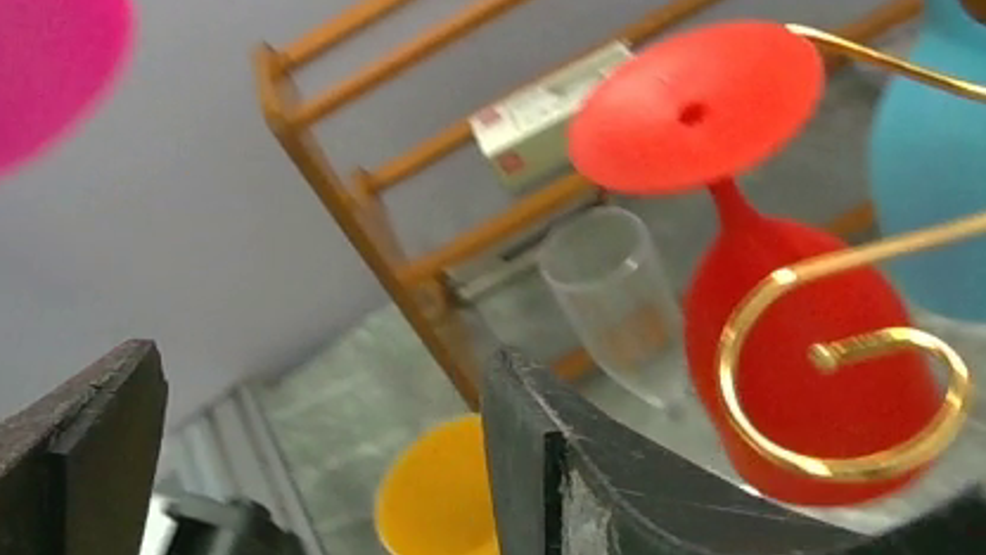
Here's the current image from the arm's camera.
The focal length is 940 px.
The yellow bowl at x=432, y=511 sits 0.355 m from the gripper's fingertips.
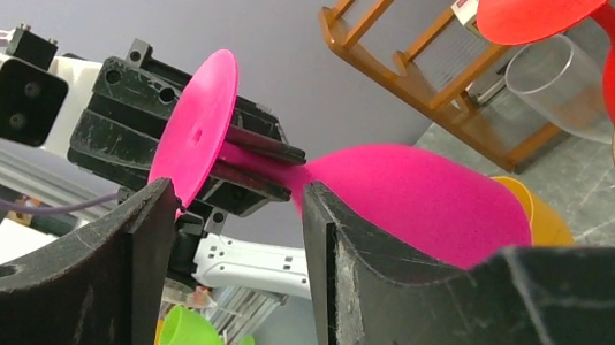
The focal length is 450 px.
The yellow bowl at x=551, y=232 sits 0.307 m from the gripper's fingertips.
